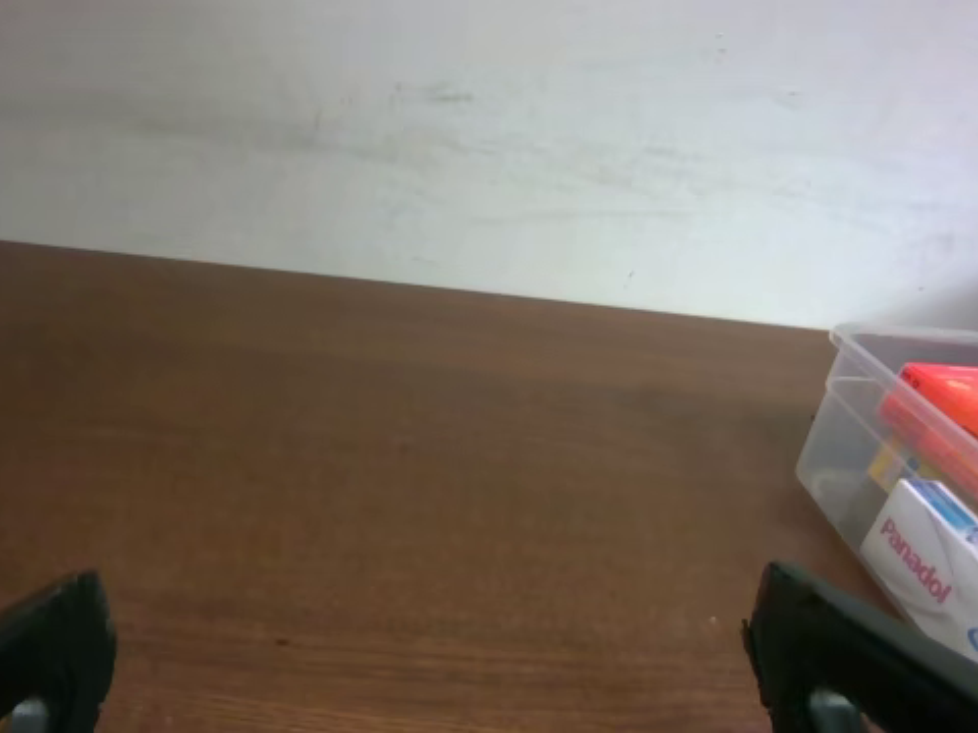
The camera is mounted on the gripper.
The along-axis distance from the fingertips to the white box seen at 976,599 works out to 14.6 cm.
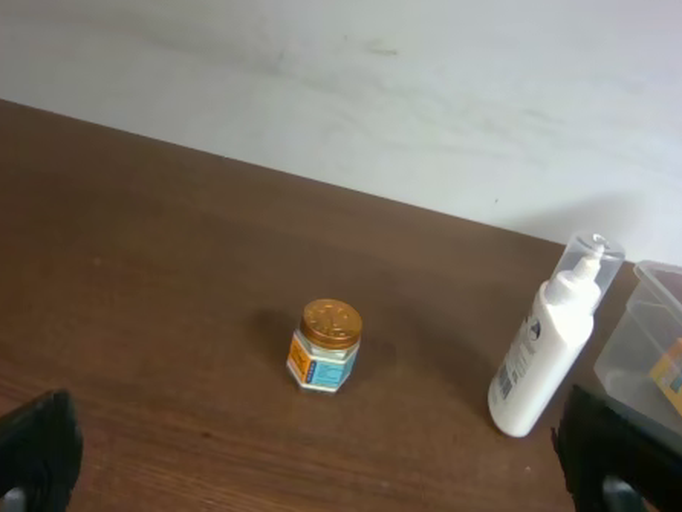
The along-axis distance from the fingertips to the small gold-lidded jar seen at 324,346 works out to 17.2 cm.
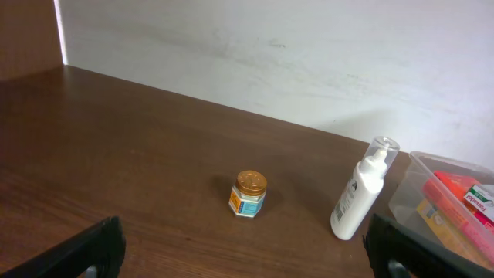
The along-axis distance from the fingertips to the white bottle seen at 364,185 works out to 16.7 cm.
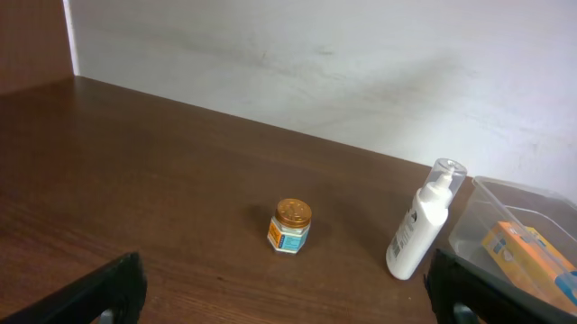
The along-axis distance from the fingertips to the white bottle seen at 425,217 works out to 15.9 cm.
